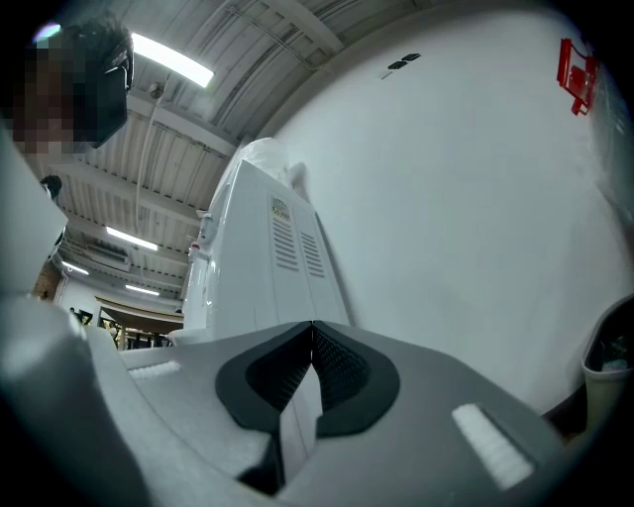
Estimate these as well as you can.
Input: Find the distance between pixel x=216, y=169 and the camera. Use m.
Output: 2.049 m
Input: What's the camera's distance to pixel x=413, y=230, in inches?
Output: 10.9 in
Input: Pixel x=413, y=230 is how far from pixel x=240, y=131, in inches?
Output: 98.6 in
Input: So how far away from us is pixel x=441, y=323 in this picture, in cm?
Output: 19.2 cm
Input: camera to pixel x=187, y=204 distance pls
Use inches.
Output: 92.1 in
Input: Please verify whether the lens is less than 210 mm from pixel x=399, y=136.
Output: no
